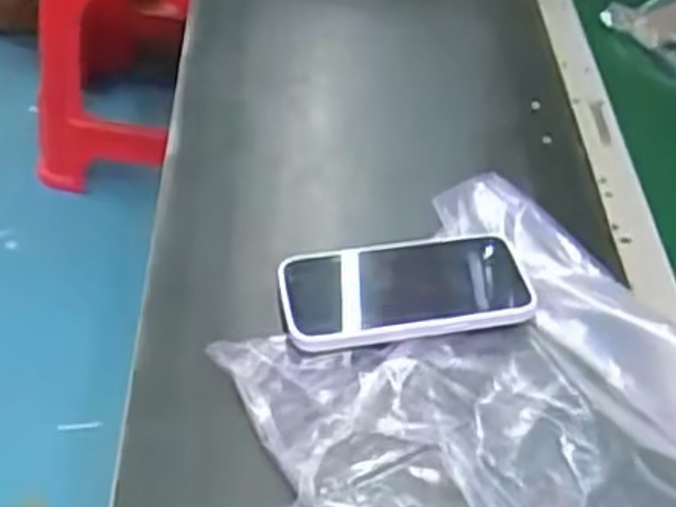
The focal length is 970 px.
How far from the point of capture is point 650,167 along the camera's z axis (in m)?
0.771

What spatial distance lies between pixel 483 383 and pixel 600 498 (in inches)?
4.05

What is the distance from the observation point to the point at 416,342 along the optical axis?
0.563m

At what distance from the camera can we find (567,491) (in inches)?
18.39

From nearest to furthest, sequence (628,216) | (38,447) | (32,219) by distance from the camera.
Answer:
1. (628,216)
2. (38,447)
3. (32,219)

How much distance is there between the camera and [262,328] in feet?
1.868

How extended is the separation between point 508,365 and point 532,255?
95mm

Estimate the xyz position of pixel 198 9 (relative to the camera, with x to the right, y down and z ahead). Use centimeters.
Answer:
(-11.3, -19.8, 80.5)

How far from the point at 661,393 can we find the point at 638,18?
41.6 cm

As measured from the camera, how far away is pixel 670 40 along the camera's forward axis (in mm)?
813

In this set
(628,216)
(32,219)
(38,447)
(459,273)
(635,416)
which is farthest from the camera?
(32,219)

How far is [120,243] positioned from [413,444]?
120.1 cm

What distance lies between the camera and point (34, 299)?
172.8 cm

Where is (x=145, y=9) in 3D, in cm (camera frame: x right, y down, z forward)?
(-33.7, -42.7, 174.8)

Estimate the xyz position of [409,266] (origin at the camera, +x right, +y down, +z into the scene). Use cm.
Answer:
(4.5, 0.8, 60.2)

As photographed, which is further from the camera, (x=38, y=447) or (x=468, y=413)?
(x=38, y=447)

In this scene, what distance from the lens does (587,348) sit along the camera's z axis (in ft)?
1.812

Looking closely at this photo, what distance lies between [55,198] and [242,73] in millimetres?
1104

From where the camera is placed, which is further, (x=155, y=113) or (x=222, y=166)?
(x=155, y=113)

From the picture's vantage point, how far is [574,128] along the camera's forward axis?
0.711 m

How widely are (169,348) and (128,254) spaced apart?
3.487ft

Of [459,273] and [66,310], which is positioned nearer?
[459,273]

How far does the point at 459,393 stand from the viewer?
542 mm
